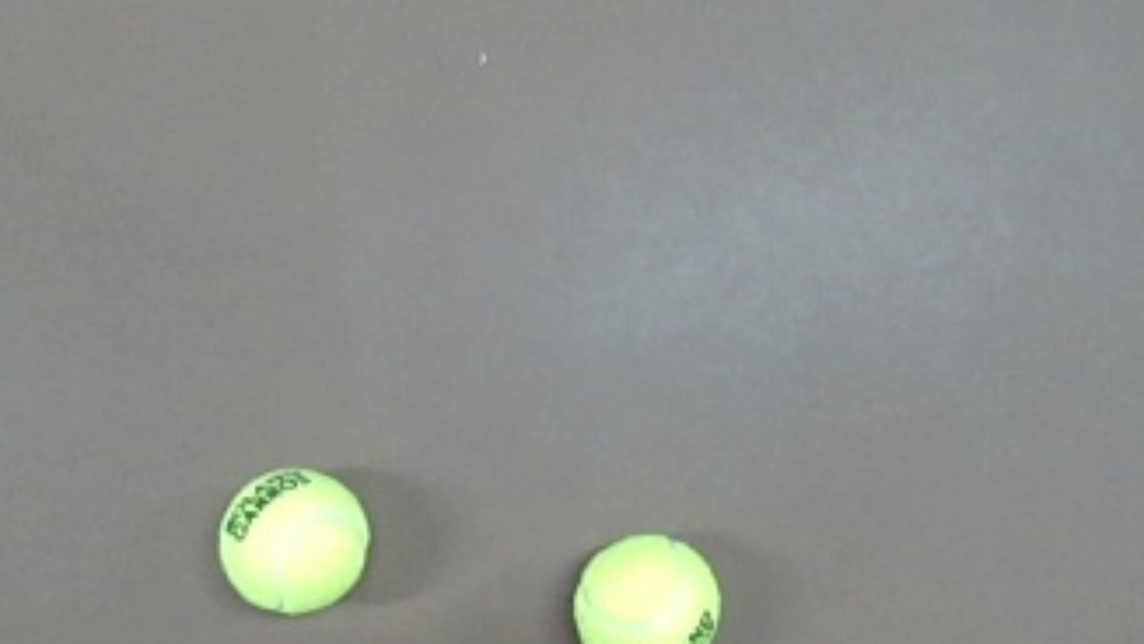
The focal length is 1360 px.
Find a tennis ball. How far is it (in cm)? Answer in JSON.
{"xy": [299, 533], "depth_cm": 60.8}
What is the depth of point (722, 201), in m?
0.674
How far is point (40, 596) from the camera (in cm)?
66.7
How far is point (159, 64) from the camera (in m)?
0.671
